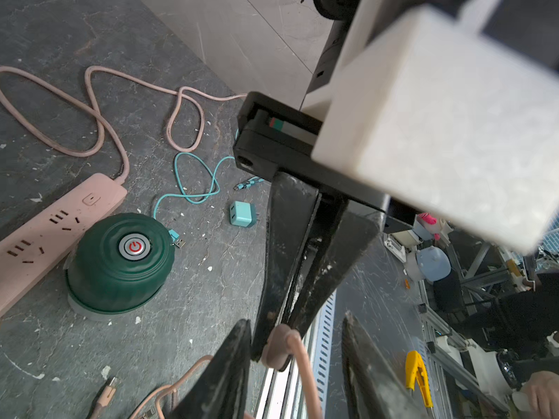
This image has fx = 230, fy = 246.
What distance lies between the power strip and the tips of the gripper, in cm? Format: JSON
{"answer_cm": 31.1}

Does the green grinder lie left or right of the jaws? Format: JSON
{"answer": "left"}

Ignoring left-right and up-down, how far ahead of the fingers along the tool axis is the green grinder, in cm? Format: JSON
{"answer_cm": 10.2}

